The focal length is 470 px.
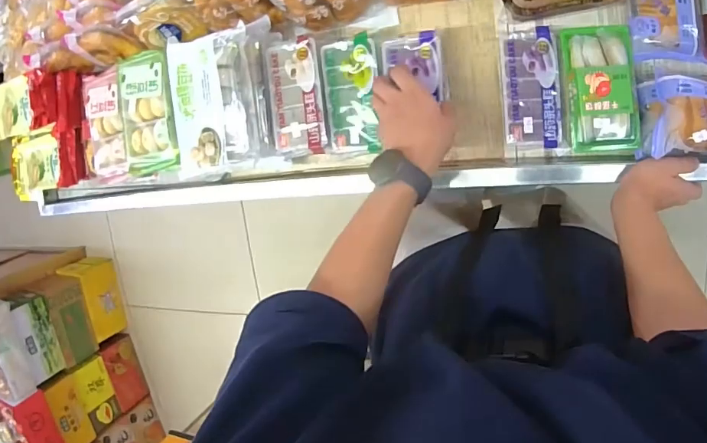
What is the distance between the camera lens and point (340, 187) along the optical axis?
0.935 meters

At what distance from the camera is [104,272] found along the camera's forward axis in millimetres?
1937

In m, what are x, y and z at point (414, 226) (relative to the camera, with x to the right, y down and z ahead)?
(0.094, 0.008, 0.725)

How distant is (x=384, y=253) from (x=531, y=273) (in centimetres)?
14.8

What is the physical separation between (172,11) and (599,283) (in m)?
0.704

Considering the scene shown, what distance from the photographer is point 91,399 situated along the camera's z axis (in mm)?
1794

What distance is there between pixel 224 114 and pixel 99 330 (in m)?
1.738

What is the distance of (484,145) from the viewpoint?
0.632m

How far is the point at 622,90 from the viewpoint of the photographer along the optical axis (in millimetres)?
486

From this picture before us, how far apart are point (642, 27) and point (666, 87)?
0.282ft

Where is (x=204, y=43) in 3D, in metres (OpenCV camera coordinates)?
(-0.209, -0.241, 0.589)

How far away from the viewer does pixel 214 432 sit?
28.8 centimetres

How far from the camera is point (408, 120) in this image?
0.510 m

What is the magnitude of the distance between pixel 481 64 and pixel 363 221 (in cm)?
31.3

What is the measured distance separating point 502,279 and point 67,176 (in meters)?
0.795

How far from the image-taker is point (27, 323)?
1.483m

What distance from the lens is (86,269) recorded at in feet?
6.222

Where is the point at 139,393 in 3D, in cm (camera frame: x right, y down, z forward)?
(-111.6, 86.0, 211.2)

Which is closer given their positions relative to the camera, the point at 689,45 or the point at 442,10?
the point at 689,45
